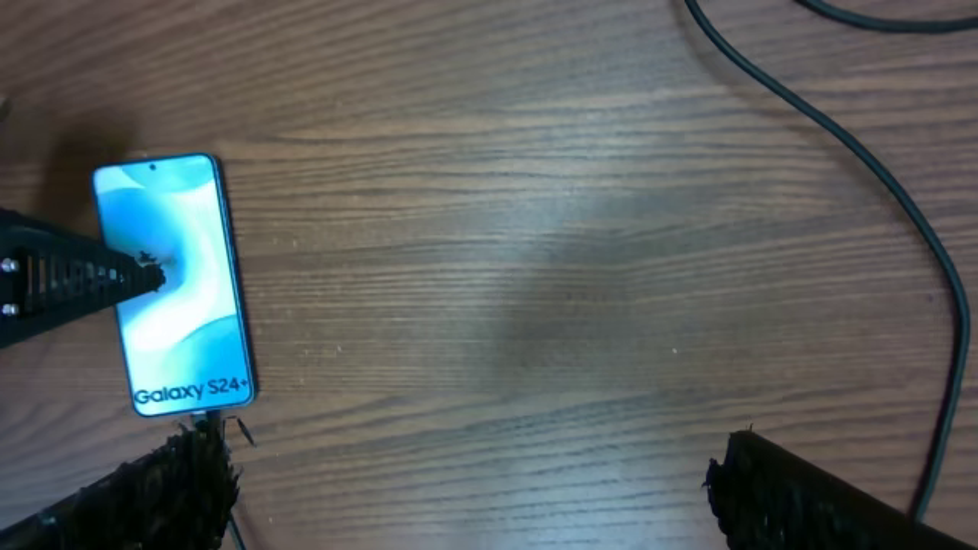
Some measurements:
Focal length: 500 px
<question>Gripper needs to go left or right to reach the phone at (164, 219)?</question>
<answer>left</answer>
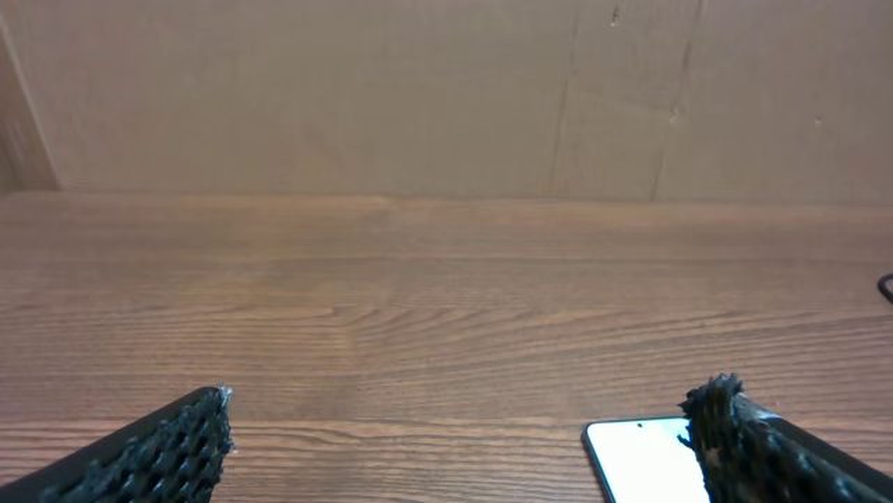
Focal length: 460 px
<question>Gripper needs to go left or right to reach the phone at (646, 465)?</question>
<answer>right</answer>
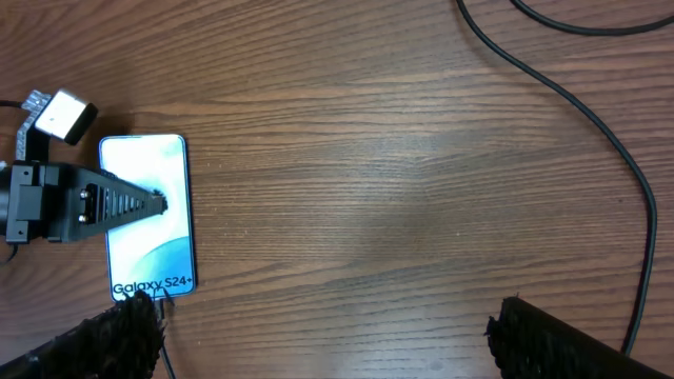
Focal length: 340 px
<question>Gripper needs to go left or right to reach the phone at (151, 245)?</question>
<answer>left</answer>
